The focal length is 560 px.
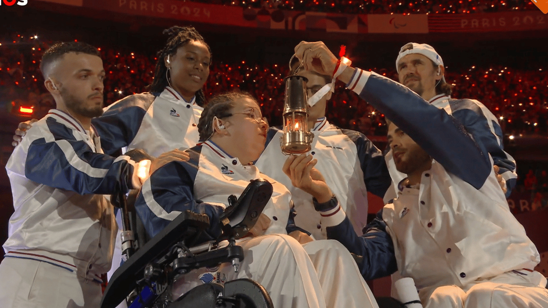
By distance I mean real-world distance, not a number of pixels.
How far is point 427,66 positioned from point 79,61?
6.94 ft

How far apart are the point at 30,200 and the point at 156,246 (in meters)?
1.06

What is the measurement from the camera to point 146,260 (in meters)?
2.21

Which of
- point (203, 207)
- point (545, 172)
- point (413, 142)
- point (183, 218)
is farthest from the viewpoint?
point (545, 172)

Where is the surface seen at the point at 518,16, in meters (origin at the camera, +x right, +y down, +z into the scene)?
(5.58, -3.14, 12.77)

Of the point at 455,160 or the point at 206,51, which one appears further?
the point at 206,51

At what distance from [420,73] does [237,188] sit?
5.11 ft

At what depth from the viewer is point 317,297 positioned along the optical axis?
7.02 feet

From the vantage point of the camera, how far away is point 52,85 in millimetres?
3139

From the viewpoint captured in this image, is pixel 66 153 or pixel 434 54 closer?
pixel 66 153

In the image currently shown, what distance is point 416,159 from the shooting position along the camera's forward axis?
3.08 metres

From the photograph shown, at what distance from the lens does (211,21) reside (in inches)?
484

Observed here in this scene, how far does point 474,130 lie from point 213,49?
35.8ft

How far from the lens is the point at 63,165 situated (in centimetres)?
269

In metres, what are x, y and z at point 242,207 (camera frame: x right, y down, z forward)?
(-0.12, 0.21, 2.20)

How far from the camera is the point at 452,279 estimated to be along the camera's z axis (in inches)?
110

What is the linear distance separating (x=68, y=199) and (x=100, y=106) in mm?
559

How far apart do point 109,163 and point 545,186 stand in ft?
24.0

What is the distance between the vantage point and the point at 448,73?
13.5m

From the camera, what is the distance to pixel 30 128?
9.52ft

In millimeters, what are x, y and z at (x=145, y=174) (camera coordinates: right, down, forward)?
(-590, 95, 2586)

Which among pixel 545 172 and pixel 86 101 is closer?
pixel 86 101

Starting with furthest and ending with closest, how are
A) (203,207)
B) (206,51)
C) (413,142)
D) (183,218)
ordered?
(206,51), (413,142), (203,207), (183,218)
